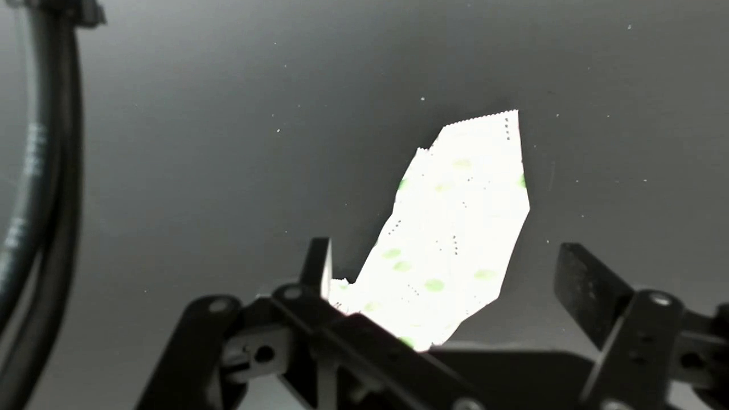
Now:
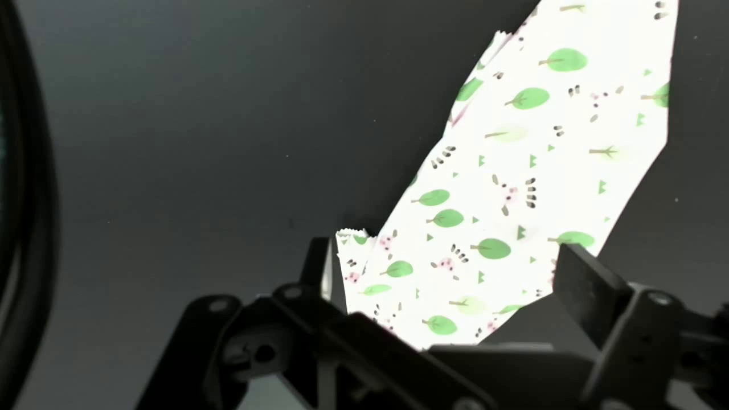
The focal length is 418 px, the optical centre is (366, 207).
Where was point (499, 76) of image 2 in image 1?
[423, 175]
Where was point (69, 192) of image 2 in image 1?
[113, 271]
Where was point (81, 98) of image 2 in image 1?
[129, 202]
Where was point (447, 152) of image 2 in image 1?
[396, 224]
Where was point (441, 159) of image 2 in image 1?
[392, 228]
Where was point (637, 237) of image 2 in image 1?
[529, 267]
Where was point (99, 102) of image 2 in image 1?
[143, 204]
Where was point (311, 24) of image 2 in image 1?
[298, 148]
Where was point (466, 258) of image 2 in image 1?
[417, 293]
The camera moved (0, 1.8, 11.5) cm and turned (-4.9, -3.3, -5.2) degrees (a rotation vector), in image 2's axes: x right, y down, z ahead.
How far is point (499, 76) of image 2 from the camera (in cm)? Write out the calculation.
In image 1: (423, 175)
Lens distortion: small
Corrected for the turn = (423, 175) rotated by (4.9, 3.3, 5.2) degrees = (453, 145)
Shift in y = 145 − 76 = 69 px
Pixels from centre = 145 − 207 = -62 px
Depth = (focal length × move down − pixels from centre × move ahead) / shift = (418 × 1.8 − (-62) × 11.5) / 69 = (752.4 − (-713)) / 69 = 1465.4 / 69 = 21.2 cm
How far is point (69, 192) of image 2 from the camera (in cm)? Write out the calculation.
In image 1: (113, 271)
Lens distortion: small
Corrected for the turn = (113, 271) rotated by (4.9, 3.3, 5.2) degrees = (143, 212)
Shift in x = 143 − 69 = 74 px
Pixels from centre = 143 − 366 = -223 px
Depth = (focal length × move right − pixels from centre × move ahead) / shift = (418 × 0 − (-223) × 11.5) / 74 = (0 − (-2564.5)) / 74 = 2564.5 / 74 = 34.7 cm
